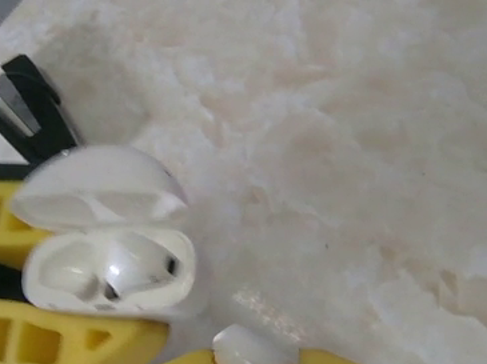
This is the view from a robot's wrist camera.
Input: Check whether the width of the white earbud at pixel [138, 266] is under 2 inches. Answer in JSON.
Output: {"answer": true}
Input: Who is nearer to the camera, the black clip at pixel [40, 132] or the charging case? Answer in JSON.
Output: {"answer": "charging case"}
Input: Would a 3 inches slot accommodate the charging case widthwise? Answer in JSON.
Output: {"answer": true}
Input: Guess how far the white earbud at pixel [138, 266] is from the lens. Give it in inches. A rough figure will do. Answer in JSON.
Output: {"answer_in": 5}
